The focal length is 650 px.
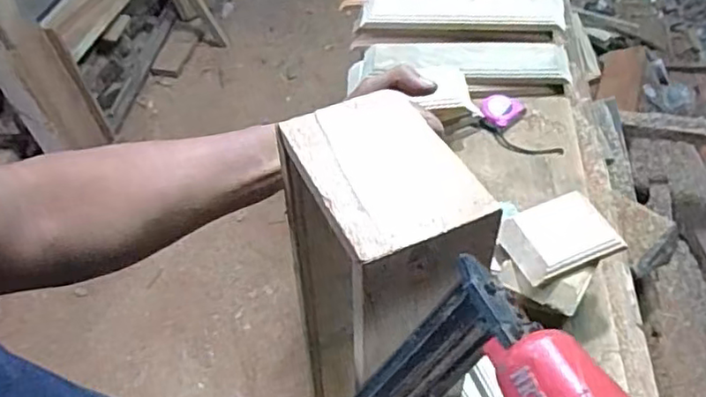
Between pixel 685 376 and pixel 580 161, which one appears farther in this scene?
pixel 685 376

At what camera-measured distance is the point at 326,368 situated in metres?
0.73

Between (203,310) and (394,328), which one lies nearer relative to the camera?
(394,328)

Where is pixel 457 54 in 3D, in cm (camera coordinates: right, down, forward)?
(20.8, -28.7, 130.2)

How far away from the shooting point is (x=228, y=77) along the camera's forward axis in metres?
2.31

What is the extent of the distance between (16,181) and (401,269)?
265 millimetres

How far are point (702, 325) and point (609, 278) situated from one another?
0.65 meters

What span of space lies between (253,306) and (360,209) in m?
1.38

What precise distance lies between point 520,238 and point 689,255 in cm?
98.3

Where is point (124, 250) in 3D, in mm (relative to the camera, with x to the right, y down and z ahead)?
(-172, 39, 493)

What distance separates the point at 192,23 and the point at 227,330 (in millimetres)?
1273

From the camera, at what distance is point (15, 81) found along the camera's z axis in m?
1.66

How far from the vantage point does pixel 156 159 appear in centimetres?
50.2

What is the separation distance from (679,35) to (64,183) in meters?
2.37

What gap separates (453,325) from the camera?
40.4 centimetres

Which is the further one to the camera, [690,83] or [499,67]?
[690,83]

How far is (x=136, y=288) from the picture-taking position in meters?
1.83

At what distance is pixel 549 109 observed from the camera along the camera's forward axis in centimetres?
124.8

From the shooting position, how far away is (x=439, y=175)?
1.487ft

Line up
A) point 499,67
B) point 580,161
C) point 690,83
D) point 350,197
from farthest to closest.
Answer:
point 690,83, point 499,67, point 580,161, point 350,197

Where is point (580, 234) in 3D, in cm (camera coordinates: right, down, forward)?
(29.8, 4.7, 85.8)

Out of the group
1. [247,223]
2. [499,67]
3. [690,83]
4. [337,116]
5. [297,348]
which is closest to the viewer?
[337,116]

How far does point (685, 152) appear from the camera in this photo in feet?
5.38
